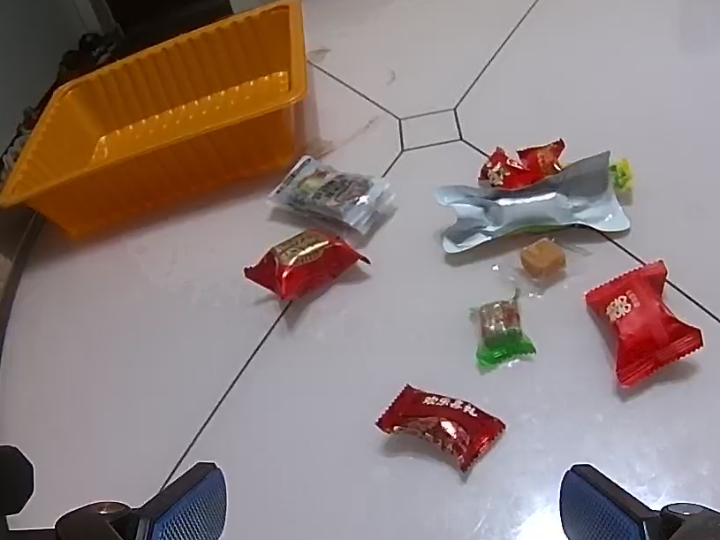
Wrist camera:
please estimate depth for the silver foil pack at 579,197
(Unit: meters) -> Its depth is about 0.394 m.
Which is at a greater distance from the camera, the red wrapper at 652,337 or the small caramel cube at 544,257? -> The small caramel cube is further.
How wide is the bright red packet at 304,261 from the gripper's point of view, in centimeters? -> Around 3.4 cm, I'd say.
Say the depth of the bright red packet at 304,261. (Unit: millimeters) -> It's roughly 391 mm from the lens.
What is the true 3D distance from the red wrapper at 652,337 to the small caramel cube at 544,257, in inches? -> 3.4 in or so.
